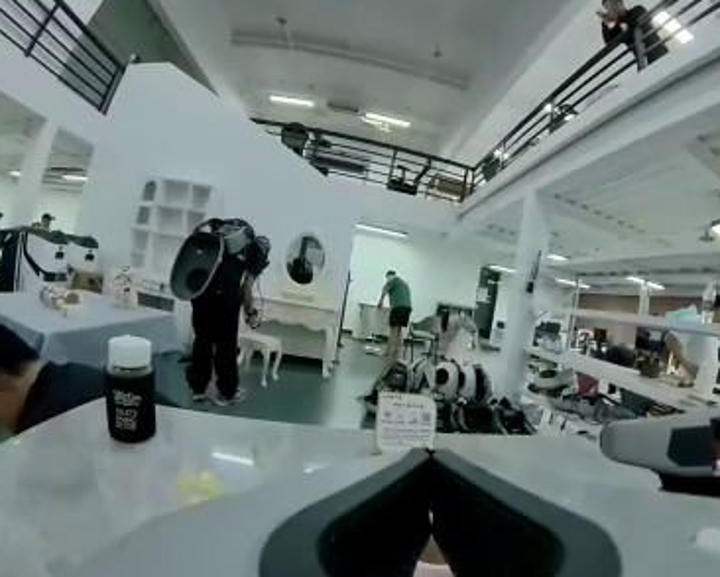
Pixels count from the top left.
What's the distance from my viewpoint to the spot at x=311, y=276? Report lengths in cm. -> I'd estimate 353cm.
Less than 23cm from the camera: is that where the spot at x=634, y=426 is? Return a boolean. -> True
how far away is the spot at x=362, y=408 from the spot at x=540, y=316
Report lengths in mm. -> I get 1937mm.
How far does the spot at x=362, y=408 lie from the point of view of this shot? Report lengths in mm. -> Estimated at 2424mm.
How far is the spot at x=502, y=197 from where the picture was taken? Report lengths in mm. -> Around 3434mm.
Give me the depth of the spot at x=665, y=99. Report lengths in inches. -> Looks like 42in.
